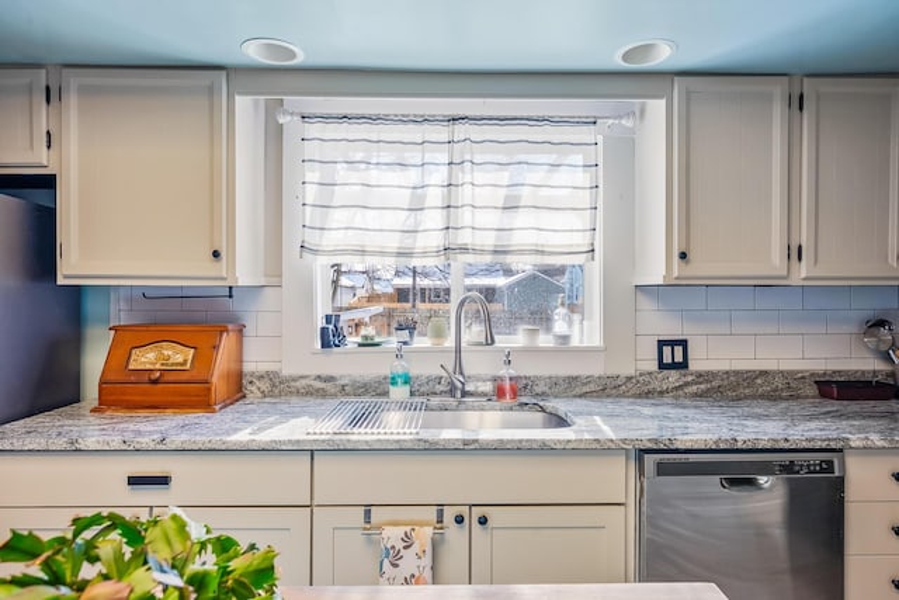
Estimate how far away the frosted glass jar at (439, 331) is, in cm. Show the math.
Edges: (438, 317), (438, 346)
True size ≈ 12.4 cm
Size in the image = 346 − 317 = 29 px
Focal length ≈ 520 px
Distance from the camera = focal length × true size ÷ size in the image = 520 × 12.4 ÷ 29 = 222.3 cm
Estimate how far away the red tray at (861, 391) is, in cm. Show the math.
Edges: (817, 390), (898, 390)
True size ≈ 32.4 cm
Size in the image = 898 − 817 = 81 px
Distance from the camera = focal length × true size ÷ size in the image = 520 × 32.4 ÷ 81 = 208.0 cm
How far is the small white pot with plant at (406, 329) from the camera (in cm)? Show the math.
Edges: (406, 316), (406, 345)
True size ≈ 12.9 cm
Size in the image = 345 − 316 = 29 px
Distance from the camera = focal length × true size ÷ size in the image = 520 × 12.9 ÷ 29 = 231.3 cm
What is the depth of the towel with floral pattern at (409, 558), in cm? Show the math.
Edges: (406, 525), (406, 585)
True size ≈ 17.0 cm
Size in the image = 585 − 525 = 60 px
Distance from the camera = focal length × true size ÷ size in the image = 520 × 17.0 ÷ 60 = 147.3 cm
